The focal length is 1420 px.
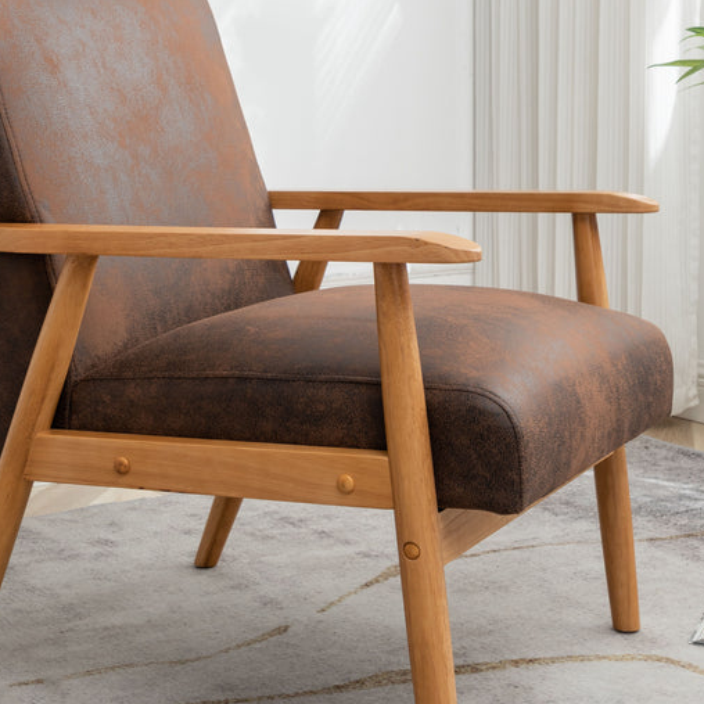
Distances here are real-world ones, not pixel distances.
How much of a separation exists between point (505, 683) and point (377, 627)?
0.25 m

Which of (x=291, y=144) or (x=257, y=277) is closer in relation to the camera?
(x=257, y=277)

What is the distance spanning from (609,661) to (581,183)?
5.37 feet

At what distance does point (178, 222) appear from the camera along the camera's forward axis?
182cm

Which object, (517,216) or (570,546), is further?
(517,216)

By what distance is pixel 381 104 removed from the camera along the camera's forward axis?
10.9ft

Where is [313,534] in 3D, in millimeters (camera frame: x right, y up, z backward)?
(-63, -300, -2349)

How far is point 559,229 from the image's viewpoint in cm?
331

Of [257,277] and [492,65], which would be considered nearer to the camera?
[257,277]

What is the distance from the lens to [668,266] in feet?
10.2

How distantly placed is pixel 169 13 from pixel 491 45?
63.6 inches

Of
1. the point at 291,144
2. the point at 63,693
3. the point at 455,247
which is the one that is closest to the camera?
the point at 455,247

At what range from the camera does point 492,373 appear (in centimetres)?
142

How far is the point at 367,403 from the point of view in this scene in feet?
4.73

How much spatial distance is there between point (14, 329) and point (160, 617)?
0.53 m

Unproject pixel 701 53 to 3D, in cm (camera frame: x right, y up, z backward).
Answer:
(78, 66, -315)

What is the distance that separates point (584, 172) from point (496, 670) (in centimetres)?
169

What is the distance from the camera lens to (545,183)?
10.9 ft

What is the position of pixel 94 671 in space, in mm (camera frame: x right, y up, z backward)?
(-320, -398, -1778)

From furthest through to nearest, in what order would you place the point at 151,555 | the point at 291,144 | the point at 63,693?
the point at 291,144
the point at 151,555
the point at 63,693

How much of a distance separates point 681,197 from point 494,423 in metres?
1.85

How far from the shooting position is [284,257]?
1.43 m

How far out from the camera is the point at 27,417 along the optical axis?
159 cm
